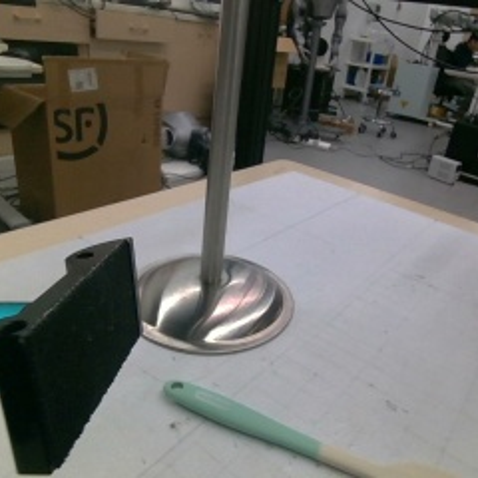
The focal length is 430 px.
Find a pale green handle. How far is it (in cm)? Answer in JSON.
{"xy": [198, 399], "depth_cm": 27.2}
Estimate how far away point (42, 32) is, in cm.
226.9
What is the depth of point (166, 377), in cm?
29.5
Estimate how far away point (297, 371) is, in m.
0.316
